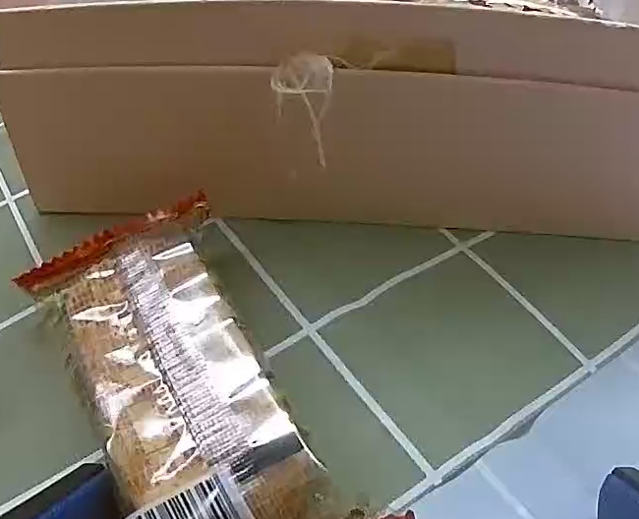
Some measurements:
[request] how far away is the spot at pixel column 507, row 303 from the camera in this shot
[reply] 184 millimetres.
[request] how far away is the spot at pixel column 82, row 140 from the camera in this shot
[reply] 189 millimetres.
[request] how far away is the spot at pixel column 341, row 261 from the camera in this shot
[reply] 195 millimetres.
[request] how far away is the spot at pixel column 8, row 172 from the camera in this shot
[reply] 230 millimetres.
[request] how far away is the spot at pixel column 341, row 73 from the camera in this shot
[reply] 166 millimetres.
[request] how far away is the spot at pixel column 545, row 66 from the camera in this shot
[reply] 162 millimetres.
